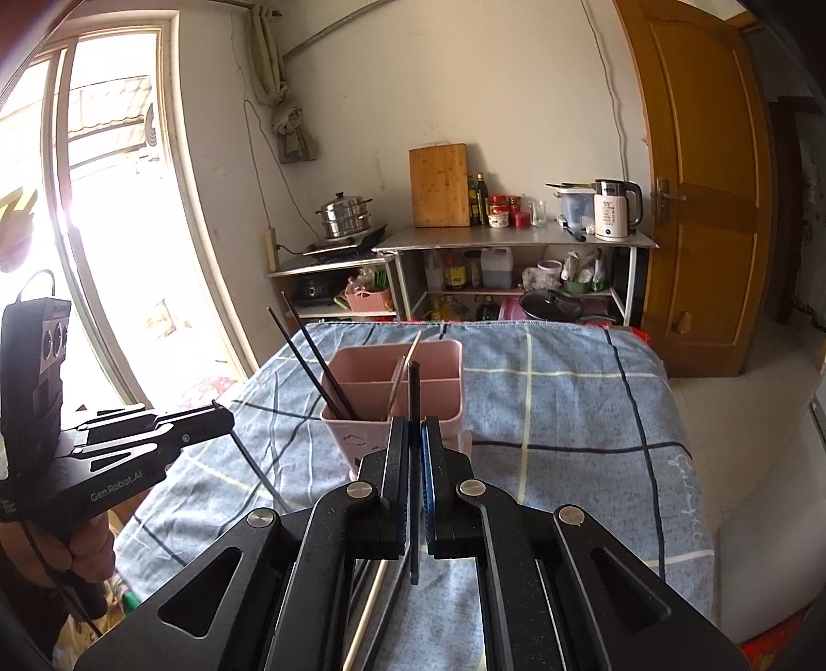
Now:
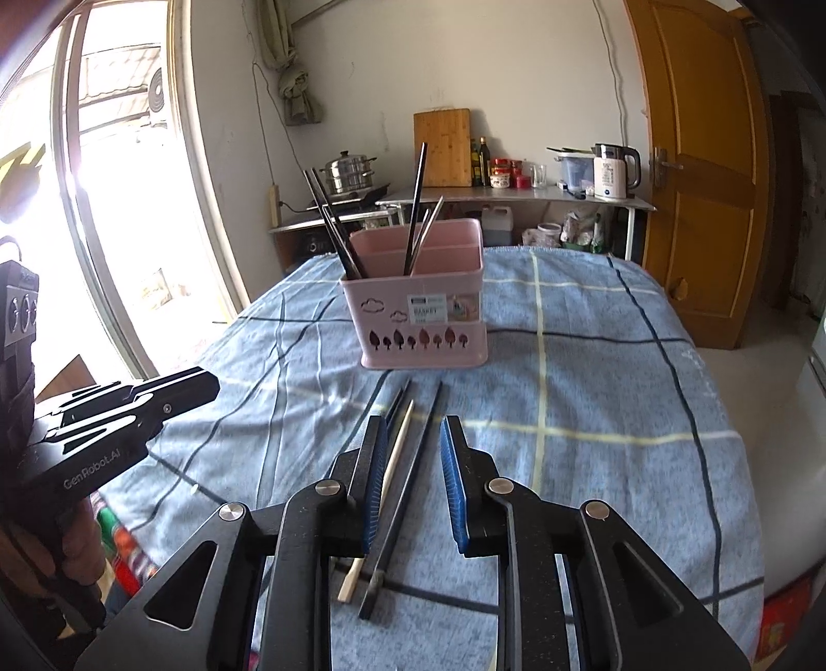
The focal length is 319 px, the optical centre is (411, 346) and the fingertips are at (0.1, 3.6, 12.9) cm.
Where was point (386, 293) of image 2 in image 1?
[367, 433]
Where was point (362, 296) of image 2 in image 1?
[344, 432]
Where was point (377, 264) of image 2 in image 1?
[359, 394]
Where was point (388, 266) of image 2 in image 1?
[371, 396]
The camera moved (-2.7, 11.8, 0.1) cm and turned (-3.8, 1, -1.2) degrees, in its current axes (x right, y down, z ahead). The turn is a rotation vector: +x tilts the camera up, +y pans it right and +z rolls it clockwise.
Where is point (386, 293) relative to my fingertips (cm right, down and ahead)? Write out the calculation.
Same point in image 1: (367, 433)
Lens distortion: small
Without the rotation = (367, 433) rotated by (3.8, -1, 1.2) degrees = (360, 410)
Parallax in y = 410 - 293 = 117 px
Pixels from centre = 410 - 346 = 64 px
Depth = (focal length · move down - pixels from centre · move ahead) / parallax = (319 · 11.8 - 64 · 0.1) / 117 = (3764.2 - 6.4) / 117 = 3757.8 / 117 = 32.1 cm
Right of the camera = (x - centre x) · depth / focal length = (386 - 411) · 32.1 / 319 = -2.5 cm
Down from the camera = (y - centre y) · depth / focal length = (293 - 346) · 32.1 / 319 = -5.3 cm
Offset = (right, down, depth) - fingertips = (-2.5, -5.3, 32.1) - (0.1, 3.6, 12.9) = (-2.6, -8.9, 19.2) cm
Would the fingertips close on that exact spot? no
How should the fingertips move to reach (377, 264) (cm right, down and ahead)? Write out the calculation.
Same point in image 1: (359, 394)
Lens distortion: small
Without the rotation = (359, 394) rotated by (3.8, -1, 1.2) degrees = (353, 372)
Parallax in y = 372 - 264 = 108 px
Pixels from centre = 372 - 346 = 26 px
Depth = (focal length · move down - pixels from centre · move ahead) / parallax = (319 · 11.8 - 26 · 0.1) / 108 = (3764.2 - 2.6) / 108 = 3761.6 / 108 = 34.8 cm
Right of the camera ≈ -3.8 cm
Down from the camera ≈ -9.3 cm
Offset = (right, down, depth) - fingertips = (-3.8, -9.3, 34.8) - (0.1, 3.6, 12.9) = (-3.9, -12.9, 21.9) cm
Would the fingertips close on that exact spot? no
